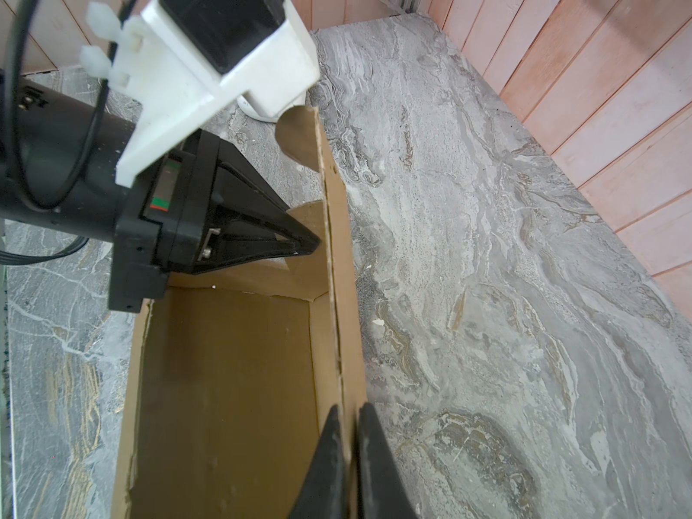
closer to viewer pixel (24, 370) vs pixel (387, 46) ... pixel (24, 370)
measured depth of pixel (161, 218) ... 12 centimeters
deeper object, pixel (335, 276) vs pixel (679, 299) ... pixel (679, 299)
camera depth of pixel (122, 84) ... 11 centimeters
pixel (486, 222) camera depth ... 39 centimeters
